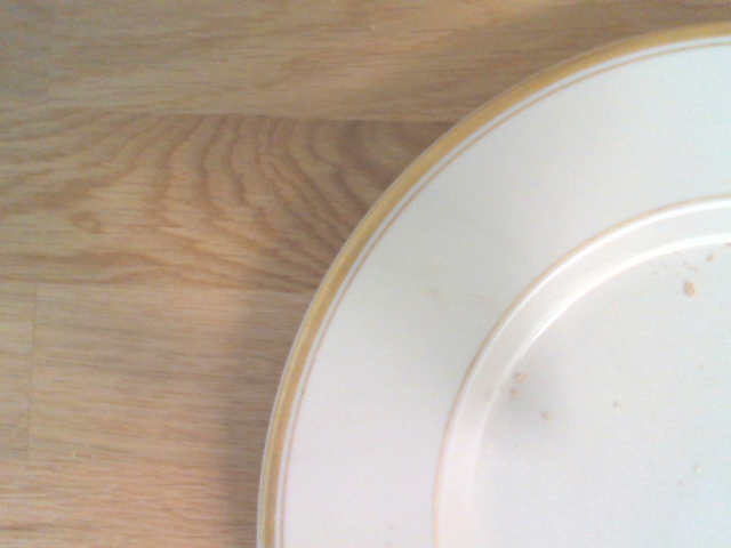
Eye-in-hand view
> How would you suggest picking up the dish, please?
Please grip it gently by the rim and keep it level, as it may be breakable.
> What's the depth to point [634, 427]?
0.174 meters
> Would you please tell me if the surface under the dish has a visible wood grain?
Yes, the surface shows a clear wood grain.
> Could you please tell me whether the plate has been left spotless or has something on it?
Nearly empty, with a few crumbs
